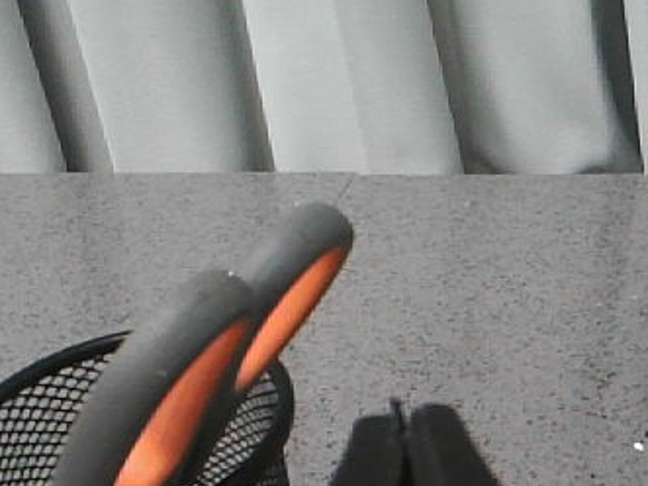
Q1. camera to pixel (x=284, y=134) distance pls
In millimetres, please.
A1. 646 mm

Q2. How far does pixel (x=394, y=187) lie from the point of view of this shot (millimetres)?
A2. 597 mm

Q3. Tell me how far it is between pixel (x=433, y=73) and pixel (x=394, y=187). In millimetres, please.
A3. 77 mm

Q4. What's the depth of pixel (x=116, y=30) in this frame (millimetres)?
A4. 635 mm

